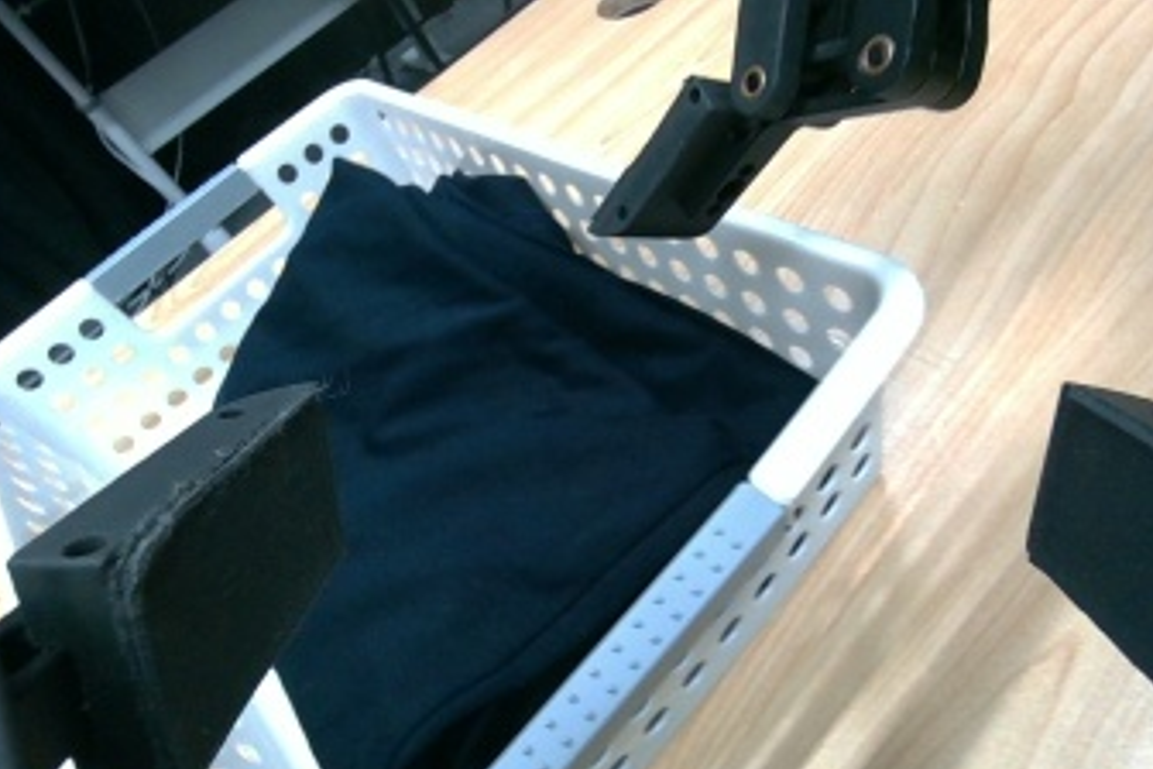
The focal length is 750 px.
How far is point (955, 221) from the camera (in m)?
0.286
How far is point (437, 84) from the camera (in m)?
0.498
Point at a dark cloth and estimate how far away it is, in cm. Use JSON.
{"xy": [557, 413], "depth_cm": 23.3}
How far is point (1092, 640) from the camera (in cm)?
19.0
